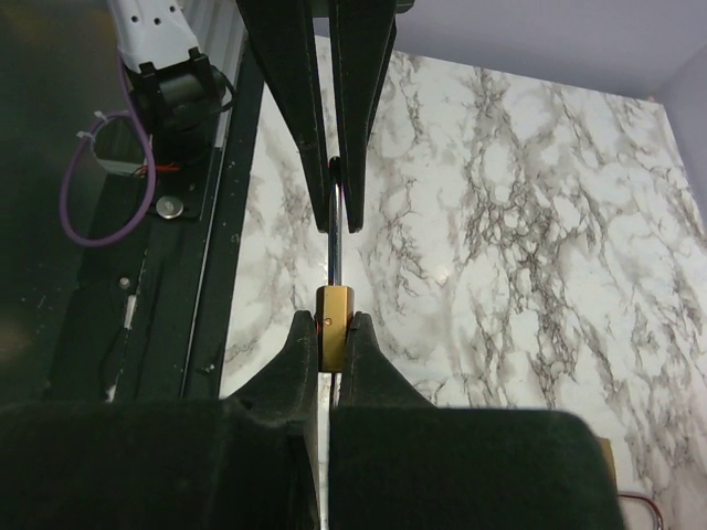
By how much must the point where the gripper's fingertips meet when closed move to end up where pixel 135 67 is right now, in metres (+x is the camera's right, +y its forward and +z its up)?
(-0.198, 0.247, 0.204)

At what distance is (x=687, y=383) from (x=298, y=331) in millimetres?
645

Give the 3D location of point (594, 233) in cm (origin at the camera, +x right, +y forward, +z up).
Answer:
(34.9, 63.1, 5.0)

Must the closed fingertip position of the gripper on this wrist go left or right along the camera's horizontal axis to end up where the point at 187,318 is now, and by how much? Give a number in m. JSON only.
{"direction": "left", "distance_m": 0.177}

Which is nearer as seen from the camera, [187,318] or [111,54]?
[187,318]

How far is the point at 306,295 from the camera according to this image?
505 millimetres

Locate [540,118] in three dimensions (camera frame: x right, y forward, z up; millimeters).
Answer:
(301, 704, 243)

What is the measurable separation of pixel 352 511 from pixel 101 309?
1.629 ft

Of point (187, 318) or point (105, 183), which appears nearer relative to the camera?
point (187, 318)

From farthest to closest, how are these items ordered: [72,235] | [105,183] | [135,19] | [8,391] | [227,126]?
1. [227,126]
2. [105,183]
3. [72,235]
4. [8,391]
5. [135,19]

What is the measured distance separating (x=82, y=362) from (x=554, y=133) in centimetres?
72.2

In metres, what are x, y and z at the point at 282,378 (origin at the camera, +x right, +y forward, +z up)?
(-0.016, 0.091, -0.023)

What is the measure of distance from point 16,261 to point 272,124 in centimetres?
33.8

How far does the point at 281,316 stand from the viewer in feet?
1.605

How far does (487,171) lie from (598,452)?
2.121 feet

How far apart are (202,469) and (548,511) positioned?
0.081 feet

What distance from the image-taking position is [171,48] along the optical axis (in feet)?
1.311

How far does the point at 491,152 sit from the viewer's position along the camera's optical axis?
0.651m

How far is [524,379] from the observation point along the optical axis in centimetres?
51.8

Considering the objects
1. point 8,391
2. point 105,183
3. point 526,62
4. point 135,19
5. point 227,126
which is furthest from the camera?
point 526,62

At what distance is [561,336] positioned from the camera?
1.812 ft

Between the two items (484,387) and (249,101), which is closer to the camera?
(484,387)

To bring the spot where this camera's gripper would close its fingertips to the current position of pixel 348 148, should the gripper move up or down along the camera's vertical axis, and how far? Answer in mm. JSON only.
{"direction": "up", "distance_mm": 55}

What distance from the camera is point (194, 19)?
0.636 metres

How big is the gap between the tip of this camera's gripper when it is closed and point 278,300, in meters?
0.357

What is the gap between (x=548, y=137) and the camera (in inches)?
27.16

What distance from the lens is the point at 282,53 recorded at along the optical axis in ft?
0.378
